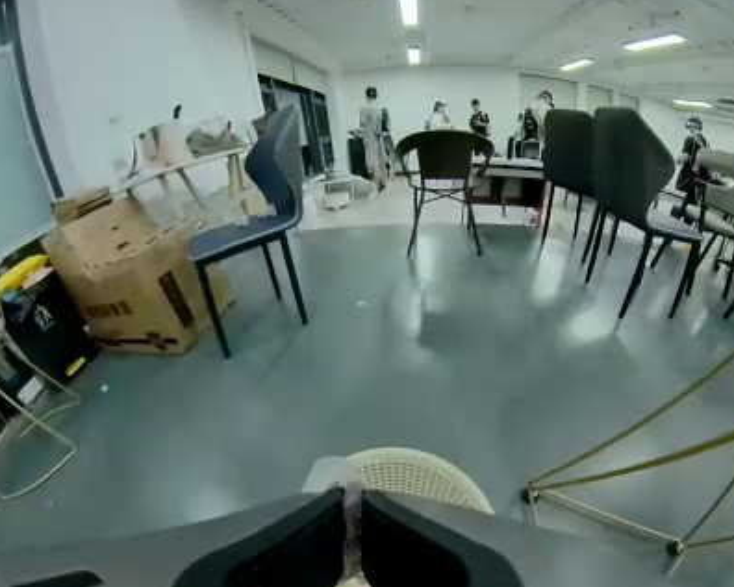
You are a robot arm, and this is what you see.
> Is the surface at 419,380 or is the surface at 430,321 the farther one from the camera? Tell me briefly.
The surface at 430,321 is the more distant one.
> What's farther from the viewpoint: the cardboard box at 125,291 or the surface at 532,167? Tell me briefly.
It would be the surface at 532,167.
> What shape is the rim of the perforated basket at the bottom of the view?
The basket's rim is round.
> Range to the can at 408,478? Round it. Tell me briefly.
37 cm or so.
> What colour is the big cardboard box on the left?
The big cardboard box is brown.
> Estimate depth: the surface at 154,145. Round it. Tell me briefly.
It's 124 cm away.
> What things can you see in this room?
I can see several chairs, cardboard boxes, a perforated basket, tables, ceiling lights and a few people in the background.
